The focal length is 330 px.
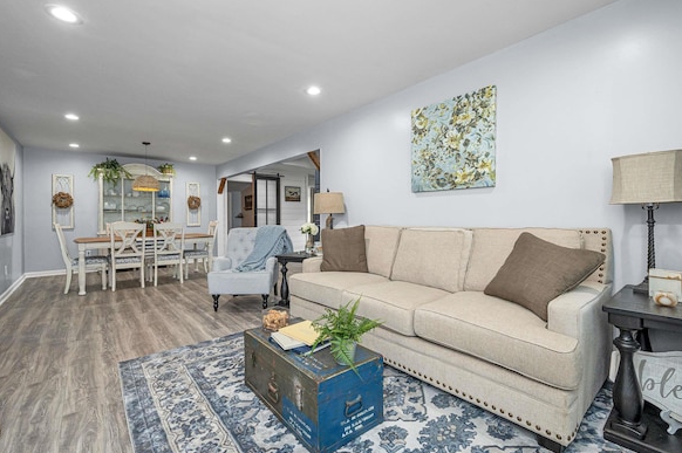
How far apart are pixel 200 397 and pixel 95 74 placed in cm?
295

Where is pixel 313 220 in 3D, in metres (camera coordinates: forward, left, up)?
(7.98, 0.68, 0.14)

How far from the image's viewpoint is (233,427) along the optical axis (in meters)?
1.64

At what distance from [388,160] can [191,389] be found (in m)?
2.80

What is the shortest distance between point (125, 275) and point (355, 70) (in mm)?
5568

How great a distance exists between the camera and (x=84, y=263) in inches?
179

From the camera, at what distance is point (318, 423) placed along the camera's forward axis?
1408mm

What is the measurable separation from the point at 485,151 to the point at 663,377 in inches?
72.2

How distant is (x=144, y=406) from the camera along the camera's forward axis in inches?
71.0

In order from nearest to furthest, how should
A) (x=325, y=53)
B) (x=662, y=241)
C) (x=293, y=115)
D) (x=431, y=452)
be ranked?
1. (x=431, y=452)
2. (x=662, y=241)
3. (x=325, y=53)
4. (x=293, y=115)

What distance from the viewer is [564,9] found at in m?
2.22

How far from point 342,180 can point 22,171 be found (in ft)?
19.5

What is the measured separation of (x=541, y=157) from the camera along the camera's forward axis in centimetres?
252

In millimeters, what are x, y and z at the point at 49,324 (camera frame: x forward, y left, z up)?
(3170, 2879, -973)

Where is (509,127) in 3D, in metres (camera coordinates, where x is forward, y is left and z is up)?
(2.69, -1.34, 0.79)

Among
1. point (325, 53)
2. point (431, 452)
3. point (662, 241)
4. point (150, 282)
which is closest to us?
point (431, 452)

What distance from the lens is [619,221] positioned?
2.20m

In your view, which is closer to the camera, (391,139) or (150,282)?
(391,139)

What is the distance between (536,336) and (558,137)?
1.59 metres

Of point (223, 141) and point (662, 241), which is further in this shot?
point (223, 141)

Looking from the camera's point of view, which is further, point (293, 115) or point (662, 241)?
point (293, 115)

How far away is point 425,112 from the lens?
3.24 metres

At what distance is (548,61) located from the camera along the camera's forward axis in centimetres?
248
